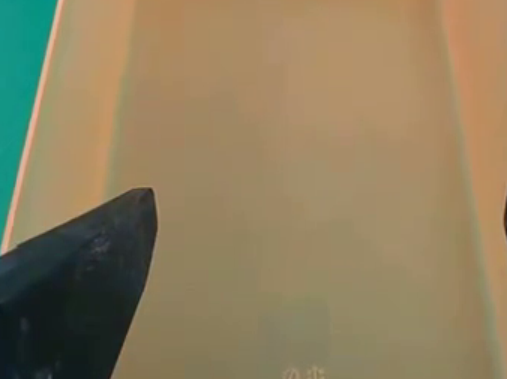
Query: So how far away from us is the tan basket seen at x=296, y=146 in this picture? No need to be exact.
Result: The tan basket seen at x=296, y=146 has a depth from the camera of 0.24 m.
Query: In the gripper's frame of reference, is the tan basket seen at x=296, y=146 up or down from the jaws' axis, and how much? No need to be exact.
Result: In the gripper's own frame, the vertical correction needed to align with the tan basket seen at x=296, y=146 is 0.04 m down.
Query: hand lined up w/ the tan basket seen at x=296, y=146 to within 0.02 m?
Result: no
